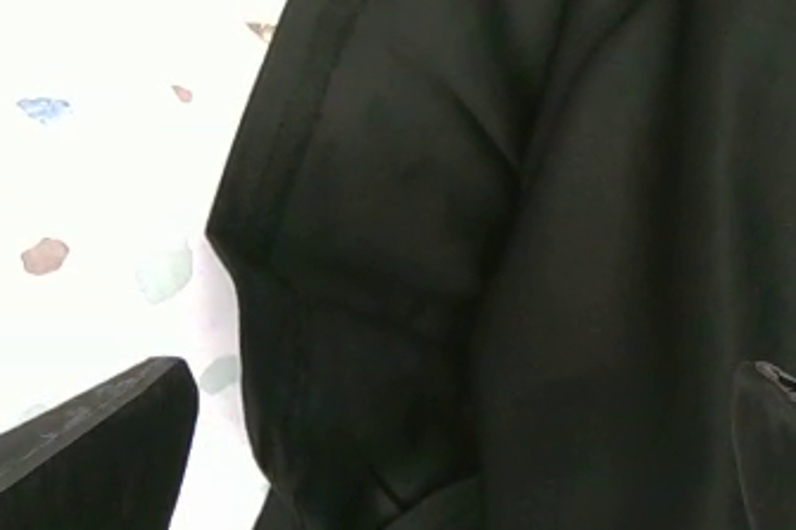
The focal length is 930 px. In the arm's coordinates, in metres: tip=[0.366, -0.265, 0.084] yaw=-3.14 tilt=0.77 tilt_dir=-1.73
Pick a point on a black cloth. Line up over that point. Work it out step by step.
Black cloth: at (768, 17)
Going straight down, the gripper lands at: (431, 317)
Error right in the picture ≈ 0.062 m
Error up in the picture ≈ 0.063 m
Picture right, in the arm's axes = (cos(yaw), sin(yaw)) = (cos(-3.14), sin(-3.14)) = (-1.000, -0.002)
Picture up, in the arm's axes = (-sin(yaw), cos(yaw)) = (0.002, -1.000)
Move = error right × picture right + error up × picture up = 0.062 × (-1.000, -0.002) + 0.063 × (0.002, -1.000) = (-0.062, -0.063) m
Target = tip + move = (0.366, -0.265) + (-0.062, -0.063) = (0.304, -0.328) m
Distance to move = √((-0.062)² + (-0.063)²) = 0.088 m
Lined up before moving (within 0.02 m)? 0.088 ≥ 0.02, so no
